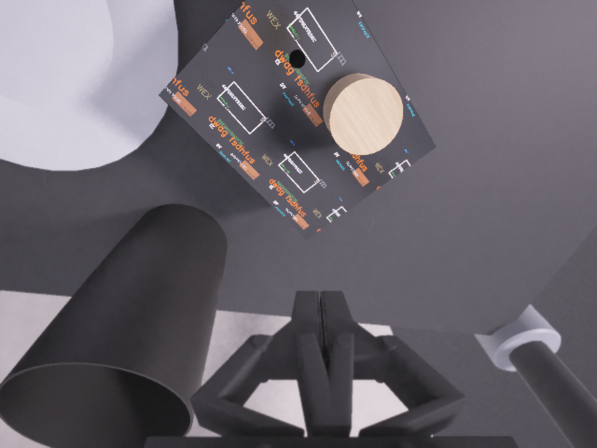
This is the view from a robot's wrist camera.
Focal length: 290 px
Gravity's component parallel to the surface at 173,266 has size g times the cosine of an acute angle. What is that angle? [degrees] 1
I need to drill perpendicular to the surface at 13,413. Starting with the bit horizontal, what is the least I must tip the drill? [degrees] 0
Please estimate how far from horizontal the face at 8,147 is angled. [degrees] 10
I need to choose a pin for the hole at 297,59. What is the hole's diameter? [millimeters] 9
